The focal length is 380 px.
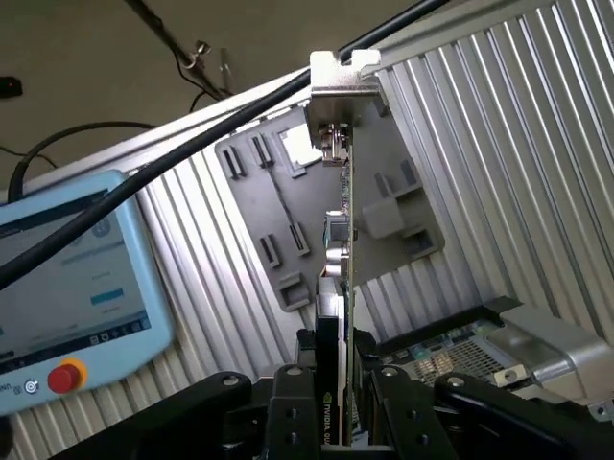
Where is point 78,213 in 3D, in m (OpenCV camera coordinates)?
(-0.258, -0.024, 0.423)

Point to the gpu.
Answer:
(342, 288)

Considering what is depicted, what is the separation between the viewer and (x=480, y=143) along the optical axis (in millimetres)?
437

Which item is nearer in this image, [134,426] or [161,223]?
[134,426]

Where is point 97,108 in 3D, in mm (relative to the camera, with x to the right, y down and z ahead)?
(-722, -435, 1293)

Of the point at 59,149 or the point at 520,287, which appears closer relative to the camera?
the point at 520,287

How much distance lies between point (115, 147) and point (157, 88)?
0.955 metres

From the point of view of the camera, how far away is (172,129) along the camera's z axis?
1.460ft

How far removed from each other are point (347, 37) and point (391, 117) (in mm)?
959

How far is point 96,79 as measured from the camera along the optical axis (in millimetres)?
1296

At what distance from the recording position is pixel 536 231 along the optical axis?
17.18 inches

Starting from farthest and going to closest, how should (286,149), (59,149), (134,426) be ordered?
(59,149)
(286,149)
(134,426)

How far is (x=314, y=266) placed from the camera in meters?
0.443

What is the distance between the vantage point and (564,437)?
0.255 feet

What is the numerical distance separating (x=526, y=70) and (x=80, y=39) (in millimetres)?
1443

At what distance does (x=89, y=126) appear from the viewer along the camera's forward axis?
52.8cm

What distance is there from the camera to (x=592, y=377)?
27.5 centimetres

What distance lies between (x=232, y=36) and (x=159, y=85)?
298 mm
